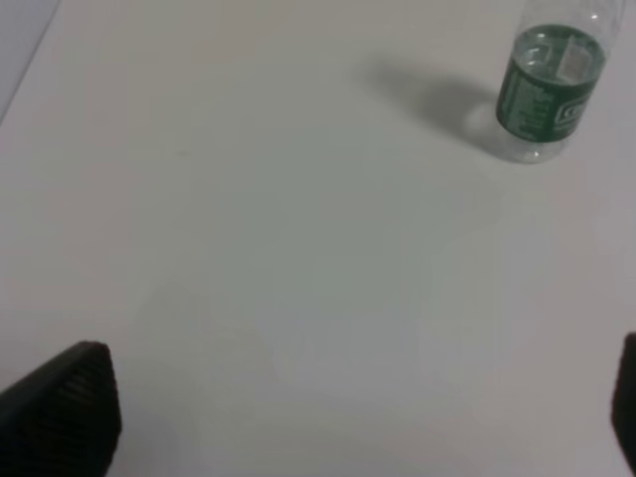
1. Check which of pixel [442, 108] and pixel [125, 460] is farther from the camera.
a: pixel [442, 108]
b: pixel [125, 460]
a
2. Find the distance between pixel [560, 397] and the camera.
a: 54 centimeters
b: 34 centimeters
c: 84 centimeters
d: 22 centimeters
b
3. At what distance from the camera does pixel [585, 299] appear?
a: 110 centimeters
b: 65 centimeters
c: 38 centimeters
c
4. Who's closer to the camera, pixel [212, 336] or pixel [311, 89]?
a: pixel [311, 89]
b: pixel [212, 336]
b
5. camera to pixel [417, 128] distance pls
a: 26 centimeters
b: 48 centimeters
b
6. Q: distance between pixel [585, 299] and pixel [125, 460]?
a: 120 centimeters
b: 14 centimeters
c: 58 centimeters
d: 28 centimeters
d
